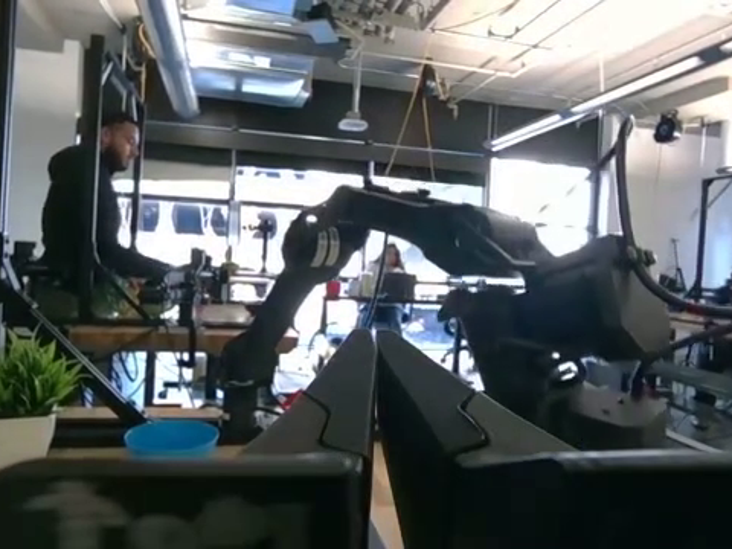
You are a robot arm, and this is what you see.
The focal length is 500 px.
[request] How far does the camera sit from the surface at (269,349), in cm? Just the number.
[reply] 72.4
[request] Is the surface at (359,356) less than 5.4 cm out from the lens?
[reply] nope
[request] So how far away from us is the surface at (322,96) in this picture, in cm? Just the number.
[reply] 499.2
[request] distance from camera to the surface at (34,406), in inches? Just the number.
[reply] 23.9
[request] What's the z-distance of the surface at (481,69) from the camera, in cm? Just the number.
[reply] 462.5
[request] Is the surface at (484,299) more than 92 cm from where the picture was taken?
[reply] nope
